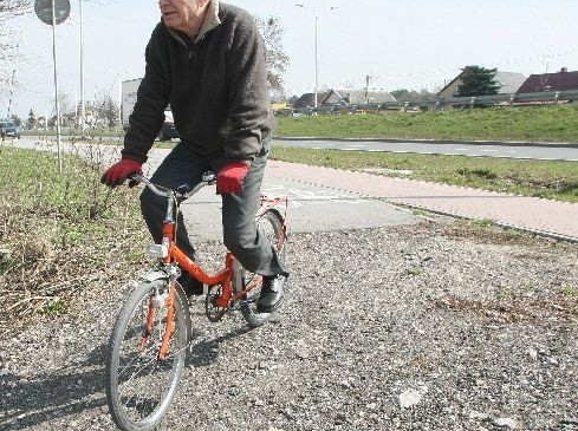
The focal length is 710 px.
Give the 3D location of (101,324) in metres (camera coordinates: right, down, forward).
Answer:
(-1.32, 0.76, 4.89)

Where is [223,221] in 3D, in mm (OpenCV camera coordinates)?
(-373, 35, 4063)

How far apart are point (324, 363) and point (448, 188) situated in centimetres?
788

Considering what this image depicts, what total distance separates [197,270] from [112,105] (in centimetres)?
605

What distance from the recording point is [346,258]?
264 inches

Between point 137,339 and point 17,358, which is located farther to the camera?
point 17,358

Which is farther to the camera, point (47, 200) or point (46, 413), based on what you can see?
point (47, 200)

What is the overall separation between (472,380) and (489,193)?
7553 mm

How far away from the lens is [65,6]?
9486mm

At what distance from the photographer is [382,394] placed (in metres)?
3.71

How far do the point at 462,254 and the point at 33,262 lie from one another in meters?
3.82

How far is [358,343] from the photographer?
4.46 meters

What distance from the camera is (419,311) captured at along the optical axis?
506 centimetres

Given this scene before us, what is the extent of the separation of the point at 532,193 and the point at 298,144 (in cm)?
1837

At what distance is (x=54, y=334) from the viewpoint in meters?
4.69

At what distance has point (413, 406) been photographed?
11.7 ft

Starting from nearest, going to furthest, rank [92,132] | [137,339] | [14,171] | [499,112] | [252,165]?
[137,339]
[252,165]
[14,171]
[92,132]
[499,112]

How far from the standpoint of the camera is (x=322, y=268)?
631 cm

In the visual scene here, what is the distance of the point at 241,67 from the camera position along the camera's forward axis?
3.72m

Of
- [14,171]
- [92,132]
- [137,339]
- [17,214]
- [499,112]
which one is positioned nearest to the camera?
[137,339]

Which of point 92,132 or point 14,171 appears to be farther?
point 92,132

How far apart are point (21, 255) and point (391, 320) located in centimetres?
294

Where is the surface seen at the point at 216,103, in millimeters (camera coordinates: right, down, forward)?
(-391, -603, 3876)
